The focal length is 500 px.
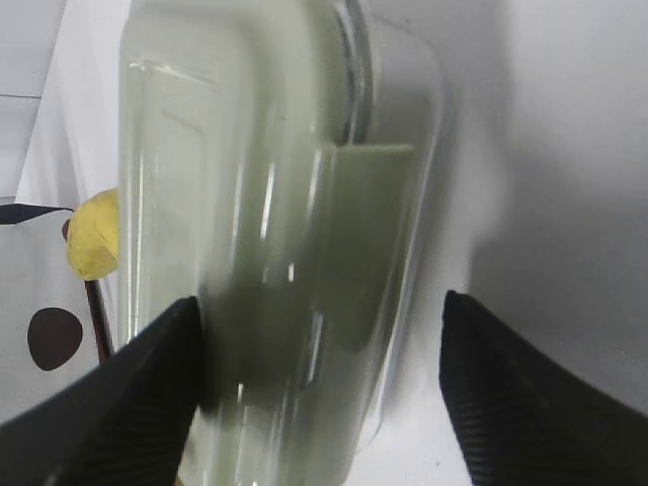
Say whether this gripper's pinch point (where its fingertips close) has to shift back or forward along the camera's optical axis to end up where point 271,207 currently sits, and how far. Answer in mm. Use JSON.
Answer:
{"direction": "back", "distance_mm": 26}

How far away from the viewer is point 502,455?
0.278 feet

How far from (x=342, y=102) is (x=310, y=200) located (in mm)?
19

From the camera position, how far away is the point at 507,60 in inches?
4.52

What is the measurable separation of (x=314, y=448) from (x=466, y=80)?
3.76 inches

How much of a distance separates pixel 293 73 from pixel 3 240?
1.476 feet

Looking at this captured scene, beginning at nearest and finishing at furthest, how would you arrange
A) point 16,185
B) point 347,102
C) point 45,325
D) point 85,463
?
point 85,463, point 347,102, point 45,325, point 16,185

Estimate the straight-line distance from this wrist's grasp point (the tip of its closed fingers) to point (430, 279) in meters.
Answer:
0.037

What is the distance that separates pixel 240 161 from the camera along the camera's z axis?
96 mm

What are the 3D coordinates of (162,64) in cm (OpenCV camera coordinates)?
(-4.0, -3.9, 12.1)

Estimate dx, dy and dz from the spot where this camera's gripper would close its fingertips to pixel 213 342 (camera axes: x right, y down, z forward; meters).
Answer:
(-0.024, 0.001, -0.009)

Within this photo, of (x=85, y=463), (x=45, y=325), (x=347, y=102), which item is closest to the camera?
(x=85, y=463)

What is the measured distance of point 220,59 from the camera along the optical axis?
0.322 ft

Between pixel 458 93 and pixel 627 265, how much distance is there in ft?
0.183

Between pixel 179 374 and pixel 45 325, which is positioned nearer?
pixel 179 374

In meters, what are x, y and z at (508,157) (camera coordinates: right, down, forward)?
(0.043, -0.016, 0.117)

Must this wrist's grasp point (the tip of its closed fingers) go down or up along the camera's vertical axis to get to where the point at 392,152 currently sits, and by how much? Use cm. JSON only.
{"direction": "up", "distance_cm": 4.0}

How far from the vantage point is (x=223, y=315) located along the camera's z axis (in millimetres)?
108

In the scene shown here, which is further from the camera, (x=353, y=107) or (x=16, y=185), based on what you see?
(x=16, y=185)

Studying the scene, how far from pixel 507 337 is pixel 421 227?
50mm

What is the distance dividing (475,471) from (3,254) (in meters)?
0.455

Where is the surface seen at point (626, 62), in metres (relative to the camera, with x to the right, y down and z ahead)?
(0.057, -0.031, 0.096)

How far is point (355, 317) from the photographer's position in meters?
0.109

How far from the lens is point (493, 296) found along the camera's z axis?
0.407 ft

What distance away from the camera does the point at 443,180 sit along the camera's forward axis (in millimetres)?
132

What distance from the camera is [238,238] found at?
0.330ft

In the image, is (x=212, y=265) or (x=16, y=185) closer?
(x=212, y=265)
